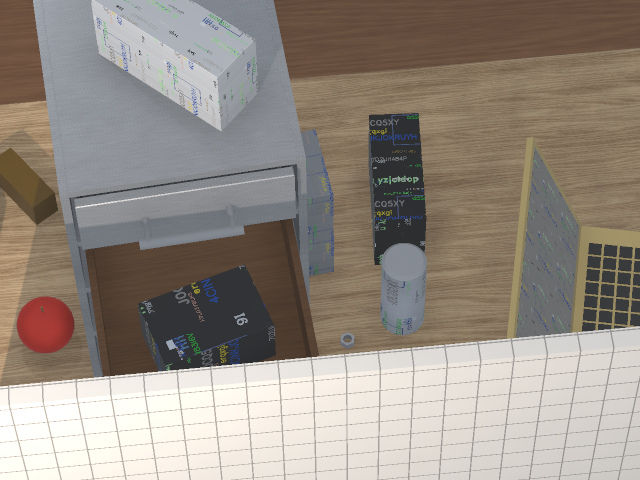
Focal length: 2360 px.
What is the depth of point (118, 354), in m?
2.509
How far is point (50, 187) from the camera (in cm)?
297.7
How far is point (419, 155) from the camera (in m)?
2.871
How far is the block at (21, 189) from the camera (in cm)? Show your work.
Actual size ≈ 4.3 cm
Edges: (12, 198), (36, 175)
Apparent size = √((36 - 12)² + (198 - 175)²) = 33 px
Distance from the camera = focal length · actual size / apparent size = 2360 · 4.3 / 33 = 307.5 cm
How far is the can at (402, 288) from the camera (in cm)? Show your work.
Actual size ≈ 5.2 cm
Edges: (381, 288), (425, 289)
Apparent size = √((425 - 381)² + (289 - 288)²) = 44 px
Distance from the camera = focal length · actual size / apparent size = 2360 · 5.2 / 44 = 278.9 cm
